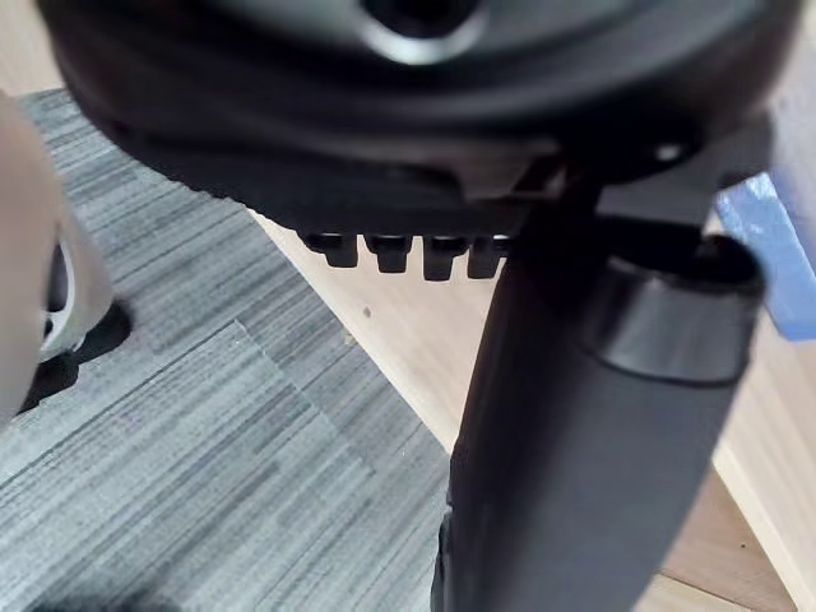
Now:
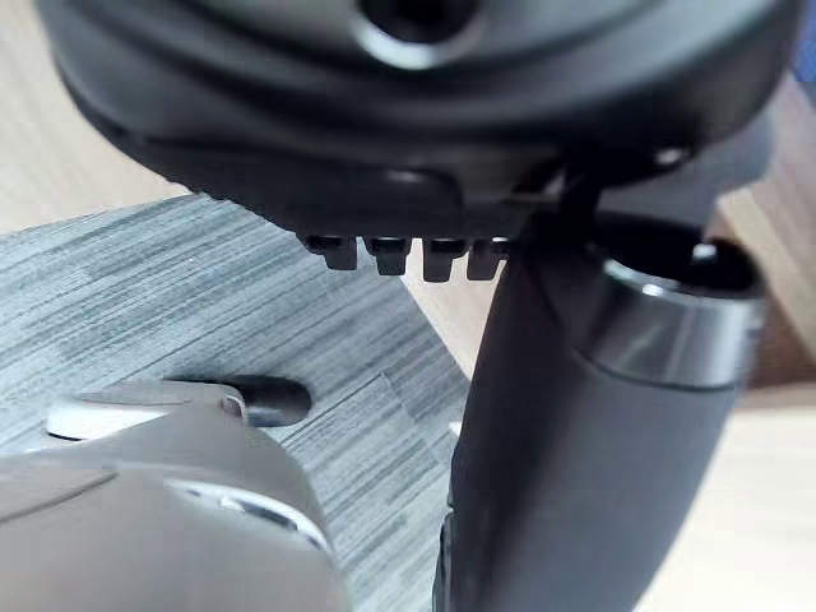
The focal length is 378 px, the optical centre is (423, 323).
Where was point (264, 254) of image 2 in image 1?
[61, 186]
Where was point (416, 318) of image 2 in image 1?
[272, 256]
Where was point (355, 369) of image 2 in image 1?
[200, 315]
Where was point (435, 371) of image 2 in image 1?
[299, 313]
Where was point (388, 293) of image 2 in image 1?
[235, 229]
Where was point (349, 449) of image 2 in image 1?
[203, 403]
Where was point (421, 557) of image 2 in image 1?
[298, 499]
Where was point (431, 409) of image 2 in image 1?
[298, 353]
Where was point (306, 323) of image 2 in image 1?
[129, 267]
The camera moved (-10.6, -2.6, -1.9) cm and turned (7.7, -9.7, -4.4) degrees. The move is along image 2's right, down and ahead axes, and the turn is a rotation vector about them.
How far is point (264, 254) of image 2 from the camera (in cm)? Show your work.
Match in image 1: (61, 186)
Lens distortion: small
Without the rotation = (61, 186) rotated by (-7.7, 9.7, 4.4) degrees = (185, 234)
Shift in x = 185 - 264 = -79 px
Pixels from centre = 185 - 423 = -238 px
Depth = (focal length * move right - pixels from centre * move ahead) / shift = (378 * (-10.6) - (-238) * (-1.9)) / (-79) = (-4006.8 - 452.2) / (-79) = -4459 / (-79) = 56.4 cm
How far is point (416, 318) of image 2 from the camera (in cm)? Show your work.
Match in image 1: (272, 256)
Lens distortion: small
Without the rotation = (272, 256) rotated by (-7.7, 9.7, 4.4) degrees = (347, 301)
Shift in x = 347 - 416 = -69 px
Pixels from centre = 347 - 423 = -76 px
Depth = (focal length * move right - pixels from centre * move ahead) / shift = (378 * (-10.6) - (-76) * (-1.9)) / (-69) = (-4006.8 - 144.4) / (-69) = -4151.2 / (-69) = 60.2 cm
